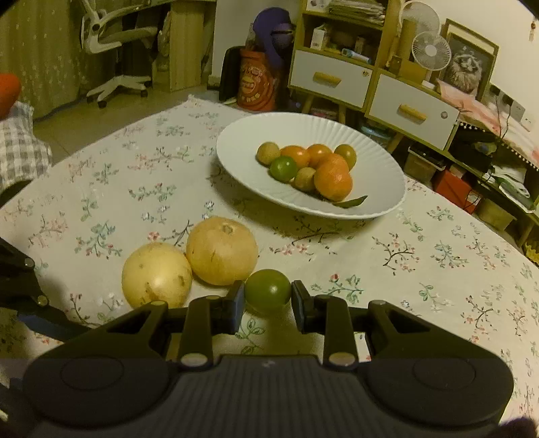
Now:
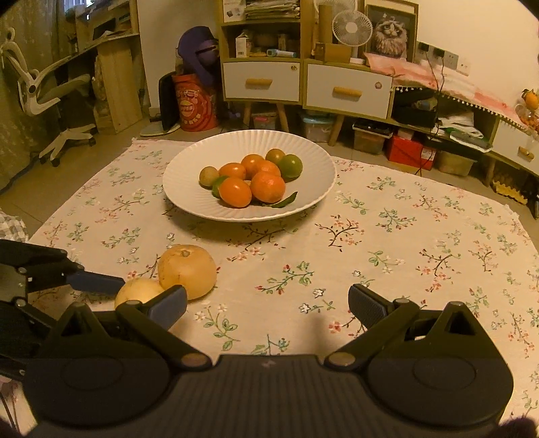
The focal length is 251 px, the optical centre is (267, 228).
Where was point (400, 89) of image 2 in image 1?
[464, 125]
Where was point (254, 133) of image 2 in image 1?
[324, 123]
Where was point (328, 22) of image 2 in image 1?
[409, 38]
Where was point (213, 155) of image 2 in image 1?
[277, 132]
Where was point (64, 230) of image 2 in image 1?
[90, 168]
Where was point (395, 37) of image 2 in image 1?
[470, 73]
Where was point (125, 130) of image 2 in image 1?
[180, 90]
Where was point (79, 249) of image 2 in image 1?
[101, 191]
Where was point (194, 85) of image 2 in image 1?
[261, 64]
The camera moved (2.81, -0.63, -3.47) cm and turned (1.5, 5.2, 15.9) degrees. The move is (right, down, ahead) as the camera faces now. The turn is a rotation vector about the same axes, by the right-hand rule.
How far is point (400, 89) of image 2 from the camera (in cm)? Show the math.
In image 1: (464, 125)
Lens distortion: too large to triangulate
Depth ≈ 81.2 cm
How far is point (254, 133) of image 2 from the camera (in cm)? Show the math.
In image 1: (324, 123)
Lens distortion: too large to triangulate
Depth ≈ 37.0 cm
